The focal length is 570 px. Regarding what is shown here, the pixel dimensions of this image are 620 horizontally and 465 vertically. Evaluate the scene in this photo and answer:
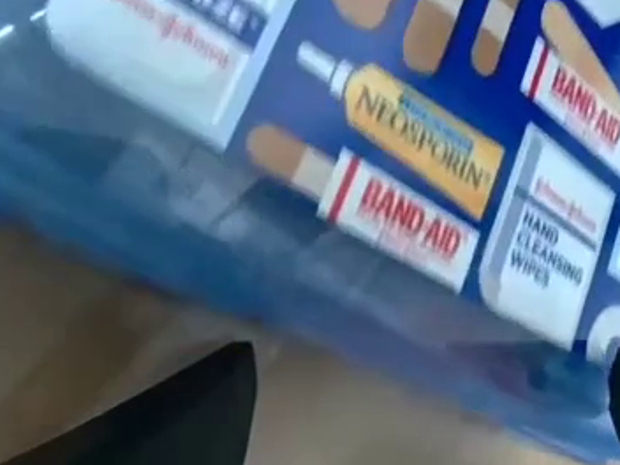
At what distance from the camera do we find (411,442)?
0.12 metres

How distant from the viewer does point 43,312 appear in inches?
3.64

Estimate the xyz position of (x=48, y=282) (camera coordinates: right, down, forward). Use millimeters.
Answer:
(-40, 8, 93)

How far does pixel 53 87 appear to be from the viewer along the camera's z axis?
9.4 cm

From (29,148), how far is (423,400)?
0.289 feet

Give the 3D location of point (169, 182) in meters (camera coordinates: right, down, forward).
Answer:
(-0.023, -0.008, 0.100)

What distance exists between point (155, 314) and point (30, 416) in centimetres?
2.4

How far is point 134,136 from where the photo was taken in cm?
9.8

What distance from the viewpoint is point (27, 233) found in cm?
9.2

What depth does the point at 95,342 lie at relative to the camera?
0.312 ft

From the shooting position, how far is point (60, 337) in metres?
0.09

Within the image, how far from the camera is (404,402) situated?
0.390ft

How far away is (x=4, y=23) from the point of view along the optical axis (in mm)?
91

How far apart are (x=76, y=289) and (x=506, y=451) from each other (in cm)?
10.1

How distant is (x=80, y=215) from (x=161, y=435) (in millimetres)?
43

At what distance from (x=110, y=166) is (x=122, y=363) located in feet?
0.11

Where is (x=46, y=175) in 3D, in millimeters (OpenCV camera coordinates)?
(-41, -9, 96)

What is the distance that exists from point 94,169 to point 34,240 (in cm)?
1.4
